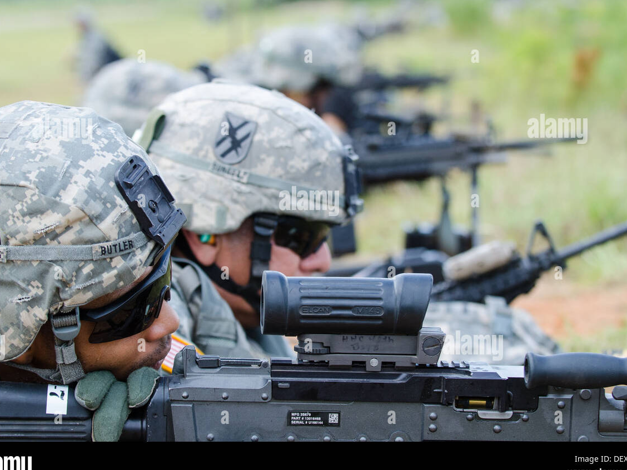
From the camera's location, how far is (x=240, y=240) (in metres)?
3.18

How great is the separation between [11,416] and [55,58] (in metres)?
27.4

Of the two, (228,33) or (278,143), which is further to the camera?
(228,33)

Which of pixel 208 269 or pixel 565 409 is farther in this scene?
pixel 208 269

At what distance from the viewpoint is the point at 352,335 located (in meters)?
2.11

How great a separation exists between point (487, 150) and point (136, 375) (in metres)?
6.09

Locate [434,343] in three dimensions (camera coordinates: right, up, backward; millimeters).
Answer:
(340, -304, -2128)

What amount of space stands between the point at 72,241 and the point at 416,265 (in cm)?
327

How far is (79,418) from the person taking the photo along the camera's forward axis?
2.06 metres

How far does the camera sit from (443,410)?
2.14 meters

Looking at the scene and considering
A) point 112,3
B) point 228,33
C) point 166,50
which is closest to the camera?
point 166,50

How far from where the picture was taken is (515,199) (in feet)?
30.7

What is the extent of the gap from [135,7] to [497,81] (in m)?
36.5

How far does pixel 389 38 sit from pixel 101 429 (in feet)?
98.3

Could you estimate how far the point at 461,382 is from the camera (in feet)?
6.96

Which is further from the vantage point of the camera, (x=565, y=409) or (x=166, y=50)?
(x=166, y=50)

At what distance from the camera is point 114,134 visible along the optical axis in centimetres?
215

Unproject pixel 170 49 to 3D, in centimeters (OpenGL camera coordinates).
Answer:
(-524, 679, -2767)

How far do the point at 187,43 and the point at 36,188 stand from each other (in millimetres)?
29489

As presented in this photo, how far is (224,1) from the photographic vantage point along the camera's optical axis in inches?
1603

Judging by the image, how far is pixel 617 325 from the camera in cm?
584

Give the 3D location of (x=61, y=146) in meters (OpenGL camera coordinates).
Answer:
(-0.67, 0.24, -2.01)

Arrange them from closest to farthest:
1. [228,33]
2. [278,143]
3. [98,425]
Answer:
[98,425] < [278,143] < [228,33]
